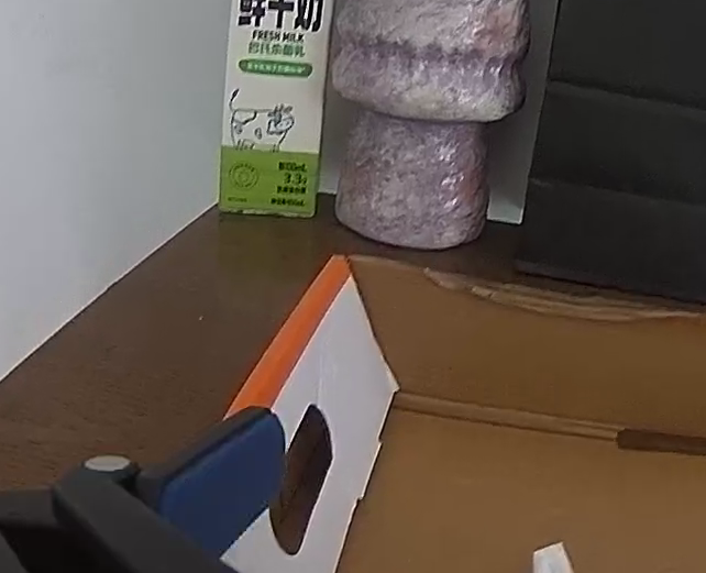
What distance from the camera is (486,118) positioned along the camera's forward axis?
1.721ft

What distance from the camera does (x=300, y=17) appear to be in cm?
54.7

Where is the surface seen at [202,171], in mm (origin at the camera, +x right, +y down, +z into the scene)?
(-135, -99, 716)

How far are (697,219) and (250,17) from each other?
0.335 meters

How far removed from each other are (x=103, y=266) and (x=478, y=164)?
0.408m

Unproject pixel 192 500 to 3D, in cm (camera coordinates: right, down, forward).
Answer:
(-2.4, 3.1, 11.5)

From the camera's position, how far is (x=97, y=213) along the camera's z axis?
766mm

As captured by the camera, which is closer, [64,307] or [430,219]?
[430,219]

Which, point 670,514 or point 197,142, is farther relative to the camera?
point 197,142

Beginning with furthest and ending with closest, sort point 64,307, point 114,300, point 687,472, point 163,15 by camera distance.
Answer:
point 64,307, point 163,15, point 114,300, point 687,472

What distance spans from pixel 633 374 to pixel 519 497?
80 mm

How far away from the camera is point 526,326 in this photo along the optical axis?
35.5 centimetres

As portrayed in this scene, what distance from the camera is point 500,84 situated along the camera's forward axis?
520 millimetres

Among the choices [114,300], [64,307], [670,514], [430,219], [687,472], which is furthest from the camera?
[64,307]

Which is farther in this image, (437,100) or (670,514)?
(437,100)

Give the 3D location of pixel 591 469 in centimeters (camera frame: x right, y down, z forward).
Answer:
(10.1, 8.1, 34.4)

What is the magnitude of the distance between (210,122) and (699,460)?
0.500 metres

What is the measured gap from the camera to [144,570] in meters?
0.079

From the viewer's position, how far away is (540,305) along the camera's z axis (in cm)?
34.9

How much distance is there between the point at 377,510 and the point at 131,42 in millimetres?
523

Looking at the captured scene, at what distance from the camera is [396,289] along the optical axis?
0.362 metres

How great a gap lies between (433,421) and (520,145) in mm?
286

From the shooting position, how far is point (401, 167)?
55.2 cm
